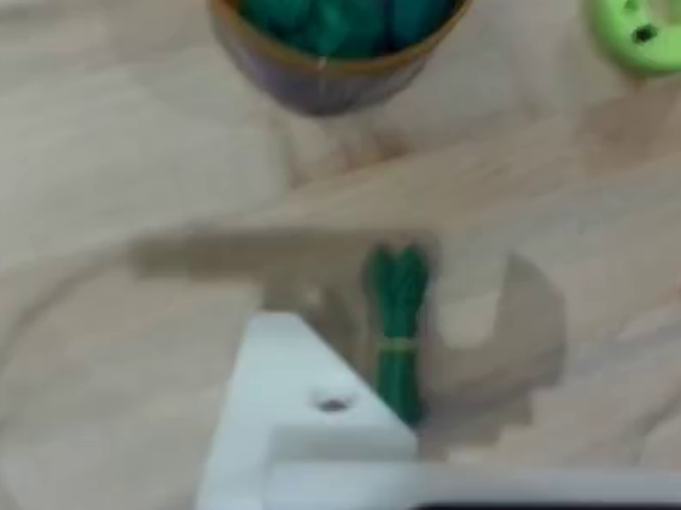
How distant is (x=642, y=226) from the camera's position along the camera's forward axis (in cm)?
38.2

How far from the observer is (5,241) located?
1.151ft

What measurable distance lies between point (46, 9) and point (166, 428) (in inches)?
9.38

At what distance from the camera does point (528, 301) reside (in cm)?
37.4

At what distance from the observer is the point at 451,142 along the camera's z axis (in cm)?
37.3

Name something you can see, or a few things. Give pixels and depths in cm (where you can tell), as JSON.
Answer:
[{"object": "bare white holder", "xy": [291, 428]}, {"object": "dark green vegetable", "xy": [398, 331], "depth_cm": 34.2}]

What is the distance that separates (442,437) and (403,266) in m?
0.107

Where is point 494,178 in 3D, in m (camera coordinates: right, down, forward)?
(0.095, -0.047, 0.375)

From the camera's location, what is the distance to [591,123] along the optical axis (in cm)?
38.2

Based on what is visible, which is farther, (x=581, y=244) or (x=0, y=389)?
(x=581, y=244)

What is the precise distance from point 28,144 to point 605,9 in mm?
343

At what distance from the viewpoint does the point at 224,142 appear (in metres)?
0.362

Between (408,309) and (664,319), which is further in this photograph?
(664,319)

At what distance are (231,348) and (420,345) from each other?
0.109 meters

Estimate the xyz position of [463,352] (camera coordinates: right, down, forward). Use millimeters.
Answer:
(74, 58, 369)

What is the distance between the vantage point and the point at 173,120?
14.17 inches

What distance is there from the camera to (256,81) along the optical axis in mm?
354
